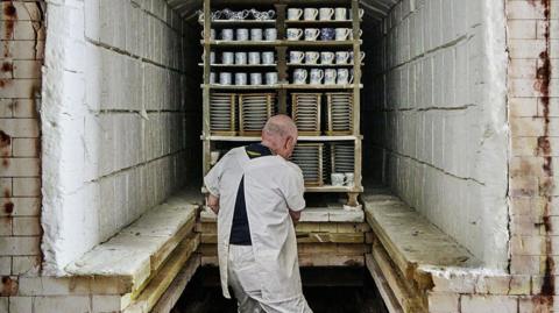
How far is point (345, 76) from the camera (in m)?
5.215
